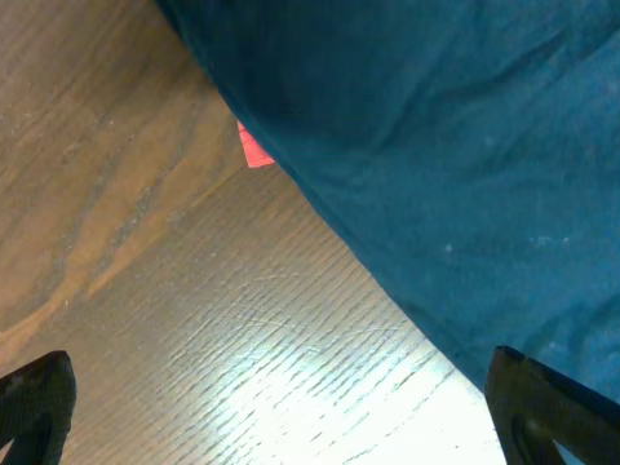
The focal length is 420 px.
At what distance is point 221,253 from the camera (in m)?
0.216

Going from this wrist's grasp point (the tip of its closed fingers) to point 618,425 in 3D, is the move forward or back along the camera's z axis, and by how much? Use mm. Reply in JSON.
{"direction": "back", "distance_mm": 28}

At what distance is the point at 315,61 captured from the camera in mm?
202

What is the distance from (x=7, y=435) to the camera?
0.235 ft

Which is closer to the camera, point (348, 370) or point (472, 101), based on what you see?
point (472, 101)

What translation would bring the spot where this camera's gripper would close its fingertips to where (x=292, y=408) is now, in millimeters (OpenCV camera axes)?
(-2, 62, 135)

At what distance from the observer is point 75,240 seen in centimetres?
21.2

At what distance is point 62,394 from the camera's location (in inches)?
3.51

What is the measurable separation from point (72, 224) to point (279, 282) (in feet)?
0.371

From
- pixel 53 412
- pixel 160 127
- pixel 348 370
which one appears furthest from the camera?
pixel 348 370

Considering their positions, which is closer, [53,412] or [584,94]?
[53,412]

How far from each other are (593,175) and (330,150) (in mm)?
130

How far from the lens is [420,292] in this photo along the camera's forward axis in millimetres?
222

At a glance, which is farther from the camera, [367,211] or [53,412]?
[367,211]

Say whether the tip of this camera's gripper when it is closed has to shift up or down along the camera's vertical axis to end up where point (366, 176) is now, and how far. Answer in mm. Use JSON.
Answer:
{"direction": "up", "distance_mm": 62}

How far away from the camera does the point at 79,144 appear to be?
0.206 meters

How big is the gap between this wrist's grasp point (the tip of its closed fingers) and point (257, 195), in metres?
0.132

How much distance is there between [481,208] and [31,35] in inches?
9.52

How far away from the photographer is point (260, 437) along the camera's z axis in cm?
23.1

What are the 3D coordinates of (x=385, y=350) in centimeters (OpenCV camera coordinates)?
(4.0, 6.3, 22.8)

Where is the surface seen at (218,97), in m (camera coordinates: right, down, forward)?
(-0.046, -0.068, 0.207)

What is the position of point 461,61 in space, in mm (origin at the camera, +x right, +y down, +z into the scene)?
(72, -81, 204)

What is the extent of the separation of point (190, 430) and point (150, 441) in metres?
0.024

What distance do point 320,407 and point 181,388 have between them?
7.7 centimetres

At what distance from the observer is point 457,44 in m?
0.203

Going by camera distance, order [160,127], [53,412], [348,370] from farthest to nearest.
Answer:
[348,370] → [160,127] → [53,412]

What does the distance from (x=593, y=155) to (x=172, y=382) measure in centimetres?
24.4
